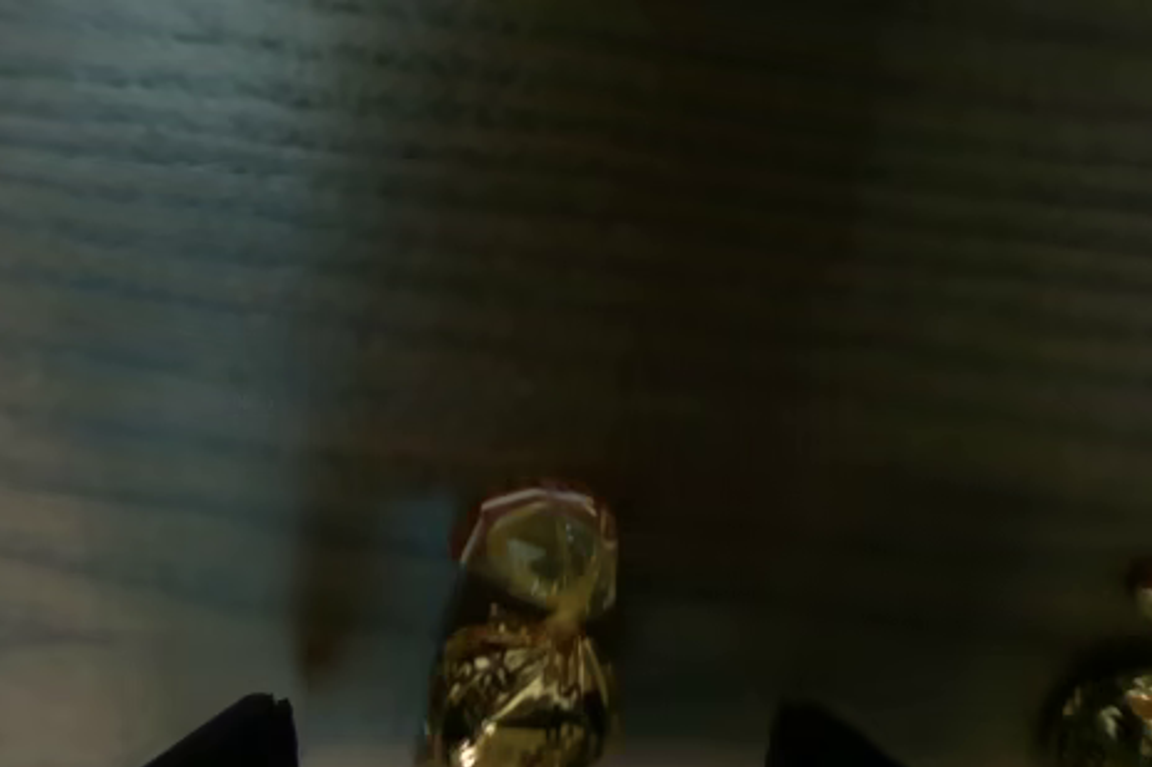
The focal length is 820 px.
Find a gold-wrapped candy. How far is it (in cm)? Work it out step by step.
Location: (522, 721)
Edge pixels: (442, 647), (609, 683)
Span in pixels = √((609 - 442)² + (683 - 647)²) = 171 px
Real span ≈ 2.0 cm
Depth = focal length · real span / span in pixels = 820 · 2.0 / 171 = 9.6 cm
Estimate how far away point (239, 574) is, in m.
0.097
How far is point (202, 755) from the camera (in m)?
0.077
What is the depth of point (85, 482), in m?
0.091
